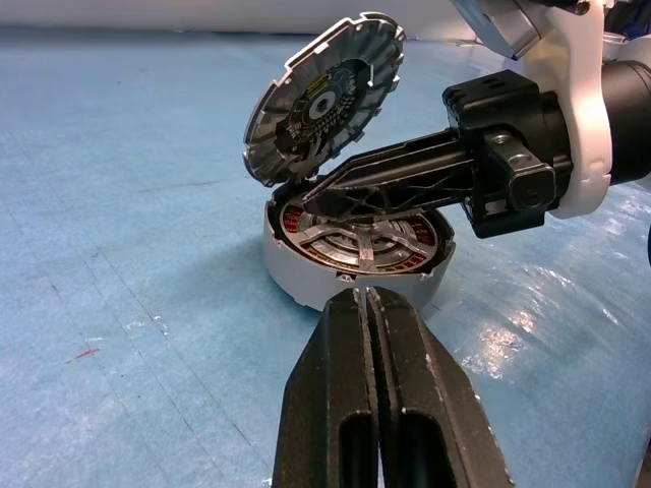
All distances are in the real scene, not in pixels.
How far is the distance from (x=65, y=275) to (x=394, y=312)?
0.172 m

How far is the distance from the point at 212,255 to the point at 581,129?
175 millimetres

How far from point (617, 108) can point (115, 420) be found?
0.702 feet

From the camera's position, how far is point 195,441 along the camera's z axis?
138mm

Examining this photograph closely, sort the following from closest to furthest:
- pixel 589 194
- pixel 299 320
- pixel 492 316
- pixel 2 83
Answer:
1. pixel 589 194
2. pixel 299 320
3. pixel 492 316
4. pixel 2 83

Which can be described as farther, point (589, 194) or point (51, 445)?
point (589, 194)

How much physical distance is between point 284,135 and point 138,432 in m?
0.132

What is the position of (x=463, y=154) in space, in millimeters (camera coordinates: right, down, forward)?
(55, -37, 159)

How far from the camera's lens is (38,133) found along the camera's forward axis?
28.1cm

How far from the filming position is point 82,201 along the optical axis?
0.762 ft

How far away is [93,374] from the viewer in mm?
151

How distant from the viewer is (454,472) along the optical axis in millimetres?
53

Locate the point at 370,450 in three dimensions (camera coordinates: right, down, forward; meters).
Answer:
(0.007, 0.032, 0.062)

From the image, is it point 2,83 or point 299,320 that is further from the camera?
point 2,83

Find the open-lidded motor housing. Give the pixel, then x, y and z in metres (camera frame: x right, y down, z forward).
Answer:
(295,275), at (-0.013, 0.013, 0.180)

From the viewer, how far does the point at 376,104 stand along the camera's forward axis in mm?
209

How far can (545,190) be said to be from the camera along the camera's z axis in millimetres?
135

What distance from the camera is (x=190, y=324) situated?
17.7cm
